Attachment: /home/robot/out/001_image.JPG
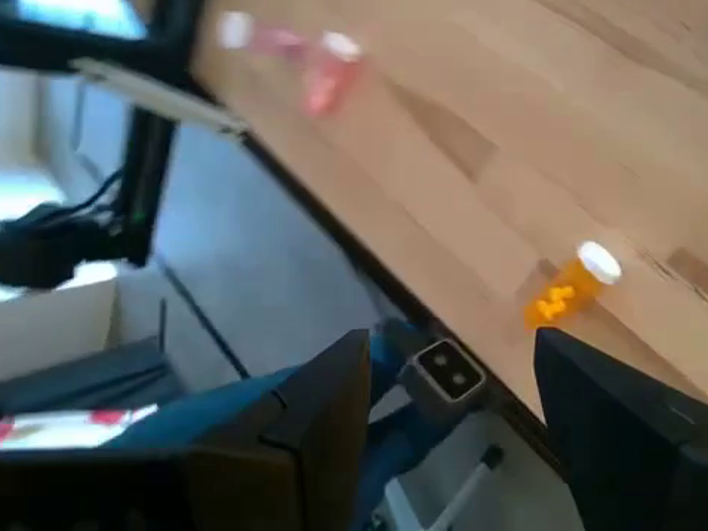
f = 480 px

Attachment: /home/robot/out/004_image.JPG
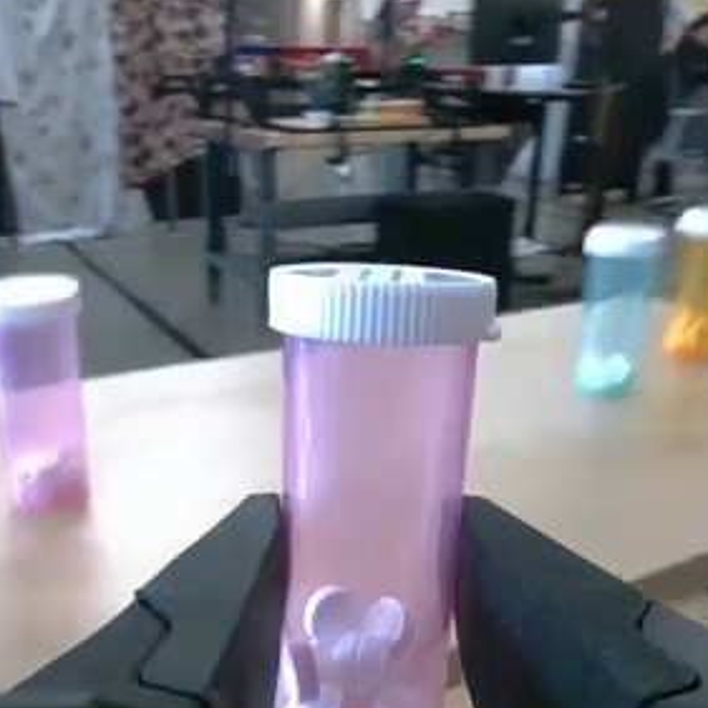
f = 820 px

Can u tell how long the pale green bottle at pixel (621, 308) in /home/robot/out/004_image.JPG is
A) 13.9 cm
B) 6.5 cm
B)
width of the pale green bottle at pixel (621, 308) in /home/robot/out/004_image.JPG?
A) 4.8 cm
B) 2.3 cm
B)
